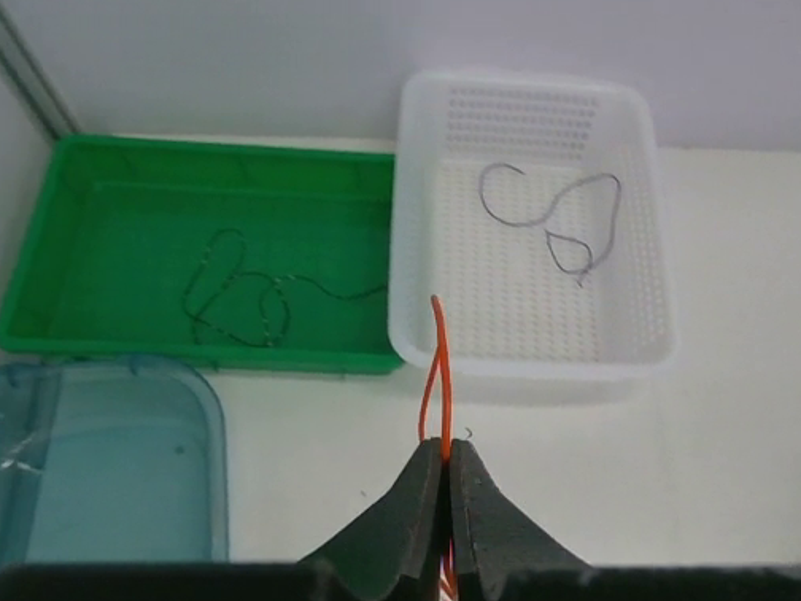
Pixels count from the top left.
Toward which side of the frame must the white basket seen at (525, 318) be moved to get to the green tray seen at (215, 255)? Say left or right.

left

Would the gripper, opening to 10 cm, be too small for the white basket seen at (525, 318)?

Yes

